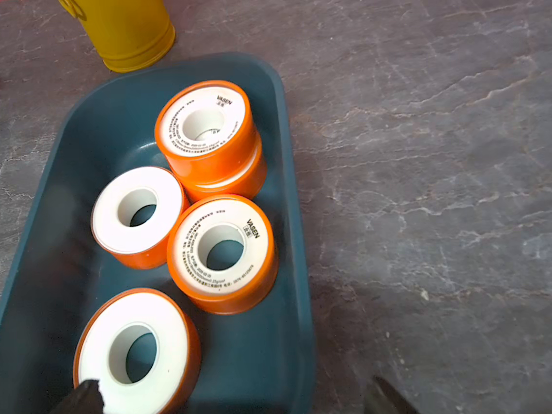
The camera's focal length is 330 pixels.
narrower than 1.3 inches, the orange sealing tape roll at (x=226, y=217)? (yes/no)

no

